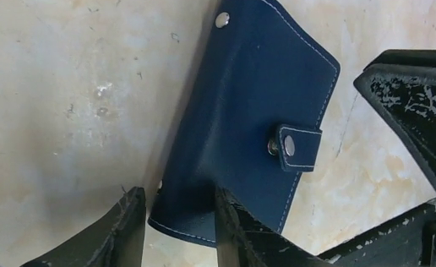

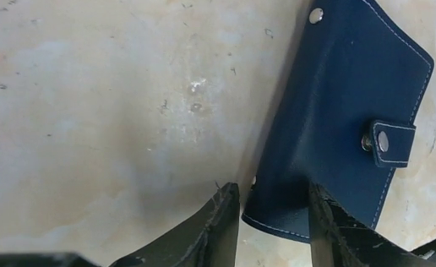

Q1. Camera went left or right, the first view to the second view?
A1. left

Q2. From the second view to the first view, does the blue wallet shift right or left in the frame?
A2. left

